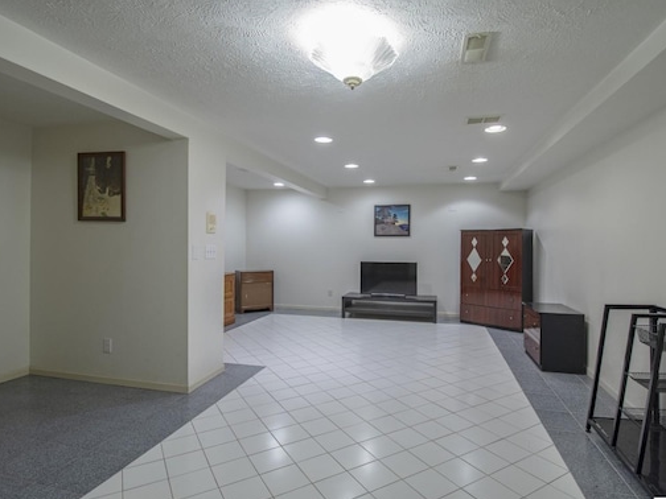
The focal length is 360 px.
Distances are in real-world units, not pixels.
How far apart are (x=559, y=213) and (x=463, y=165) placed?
1421mm

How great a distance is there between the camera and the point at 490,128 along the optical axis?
3.41 m

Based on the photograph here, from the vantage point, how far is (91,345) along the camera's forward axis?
367cm

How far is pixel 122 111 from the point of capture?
8.66 ft

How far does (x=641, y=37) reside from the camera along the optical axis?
71.5 inches

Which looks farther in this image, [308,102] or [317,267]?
[317,267]

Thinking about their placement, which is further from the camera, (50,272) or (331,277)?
(331,277)

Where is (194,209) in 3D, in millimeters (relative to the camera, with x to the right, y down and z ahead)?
(-1253, -369, 3396)

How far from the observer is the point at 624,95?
7.37ft

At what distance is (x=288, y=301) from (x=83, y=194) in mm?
4690

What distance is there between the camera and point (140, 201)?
11.4ft

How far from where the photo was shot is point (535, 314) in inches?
164

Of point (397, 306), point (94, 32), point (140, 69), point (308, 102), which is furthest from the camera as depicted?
point (397, 306)

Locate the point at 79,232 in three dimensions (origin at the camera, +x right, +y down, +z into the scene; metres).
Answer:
(-2.46, -0.16, 3.69)

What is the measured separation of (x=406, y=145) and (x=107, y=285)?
339 cm

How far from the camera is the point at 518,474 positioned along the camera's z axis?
2067mm

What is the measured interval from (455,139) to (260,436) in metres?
3.31

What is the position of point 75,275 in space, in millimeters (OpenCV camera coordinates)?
(-2508, 252, 3711)

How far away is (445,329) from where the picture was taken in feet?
19.1

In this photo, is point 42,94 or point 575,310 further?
point 575,310

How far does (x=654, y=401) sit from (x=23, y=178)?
18.3ft

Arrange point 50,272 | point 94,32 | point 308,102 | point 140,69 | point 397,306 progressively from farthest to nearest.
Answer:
point 397,306 > point 50,272 > point 308,102 > point 140,69 > point 94,32

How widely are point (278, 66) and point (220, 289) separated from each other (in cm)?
237
